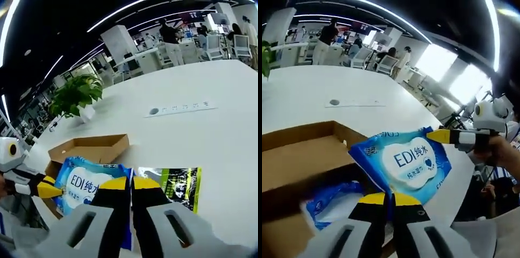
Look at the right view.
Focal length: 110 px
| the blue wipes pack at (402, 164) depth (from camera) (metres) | 0.14 |
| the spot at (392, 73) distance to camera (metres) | 3.28 |
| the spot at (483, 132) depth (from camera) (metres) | 0.16 |
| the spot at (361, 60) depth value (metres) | 2.23 |
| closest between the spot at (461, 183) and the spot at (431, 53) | spot at (461, 183) |
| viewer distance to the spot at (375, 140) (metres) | 0.14 |
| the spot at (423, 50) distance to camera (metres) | 4.16 |
